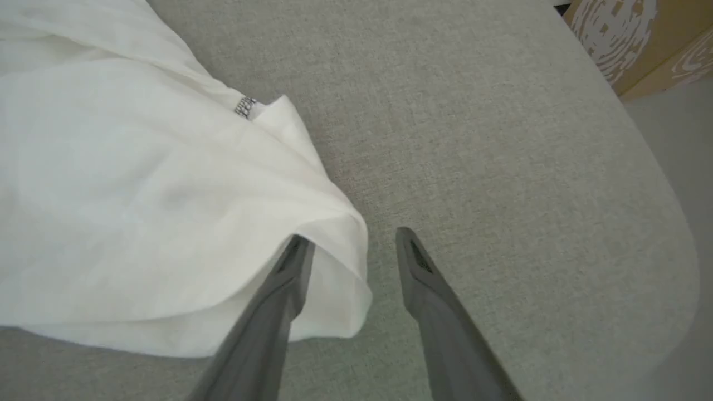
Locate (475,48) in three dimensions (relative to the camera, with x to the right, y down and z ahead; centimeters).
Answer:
(8.5, -12.4, 19.7)

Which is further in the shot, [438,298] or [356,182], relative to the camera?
[356,182]

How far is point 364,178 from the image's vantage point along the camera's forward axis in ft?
0.540

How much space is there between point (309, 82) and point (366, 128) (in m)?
0.049

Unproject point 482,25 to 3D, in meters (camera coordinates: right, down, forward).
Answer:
(0.095, -0.148, 0.205)

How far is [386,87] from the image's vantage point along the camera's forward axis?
0.608 ft

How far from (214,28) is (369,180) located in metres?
0.158

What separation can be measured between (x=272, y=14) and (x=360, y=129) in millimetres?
116

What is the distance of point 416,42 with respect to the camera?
19.9cm

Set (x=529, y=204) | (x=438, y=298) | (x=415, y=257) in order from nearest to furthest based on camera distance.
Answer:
(x=438, y=298)
(x=415, y=257)
(x=529, y=204)

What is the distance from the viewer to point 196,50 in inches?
7.06

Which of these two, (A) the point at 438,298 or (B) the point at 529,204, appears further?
(B) the point at 529,204

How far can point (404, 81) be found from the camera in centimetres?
18.7

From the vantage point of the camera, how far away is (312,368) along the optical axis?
0.414ft

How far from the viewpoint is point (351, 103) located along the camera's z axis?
7.08 inches

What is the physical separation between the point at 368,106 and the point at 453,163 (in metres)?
0.066

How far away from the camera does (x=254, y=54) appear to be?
0.599ft

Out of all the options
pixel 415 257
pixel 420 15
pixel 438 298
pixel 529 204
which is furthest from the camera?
pixel 420 15

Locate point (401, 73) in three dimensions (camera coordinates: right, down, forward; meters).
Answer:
(0.031, -0.102, 0.190)

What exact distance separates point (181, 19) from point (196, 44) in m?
0.033

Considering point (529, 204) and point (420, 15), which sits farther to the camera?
point (420, 15)

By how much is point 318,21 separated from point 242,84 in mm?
77

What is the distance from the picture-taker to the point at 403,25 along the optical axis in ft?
0.663
